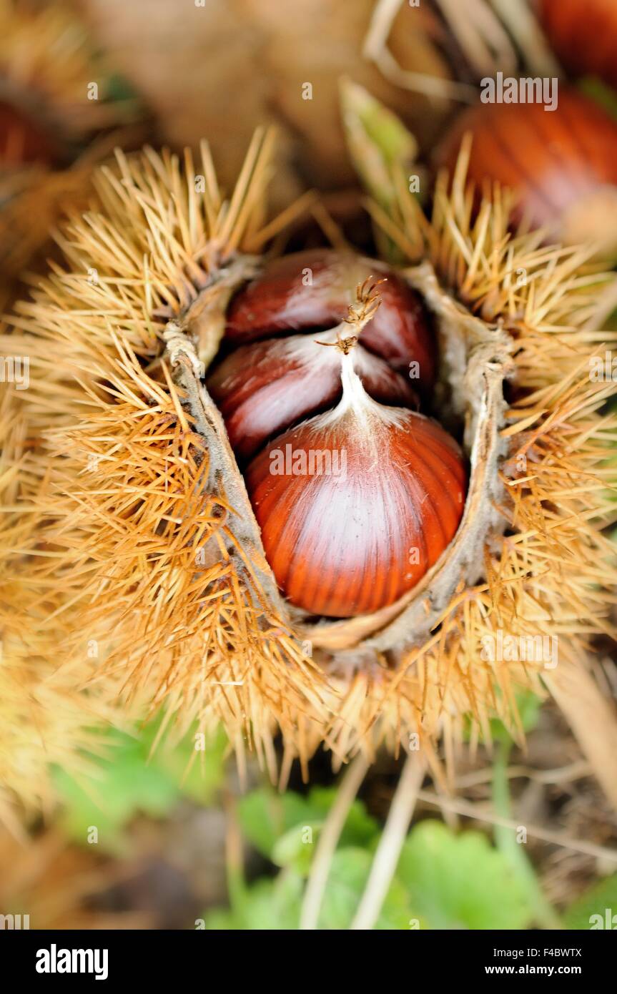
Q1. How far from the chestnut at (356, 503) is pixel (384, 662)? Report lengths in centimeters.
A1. 2.8 centimeters

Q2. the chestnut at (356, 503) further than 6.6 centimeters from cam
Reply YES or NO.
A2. YES

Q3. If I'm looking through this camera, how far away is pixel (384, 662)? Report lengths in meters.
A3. 0.163 meters

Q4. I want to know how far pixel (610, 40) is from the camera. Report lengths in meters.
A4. 0.188 meters

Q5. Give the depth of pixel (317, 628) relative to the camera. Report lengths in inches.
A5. 6.3 inches

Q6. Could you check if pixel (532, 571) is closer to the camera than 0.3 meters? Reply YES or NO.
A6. YES

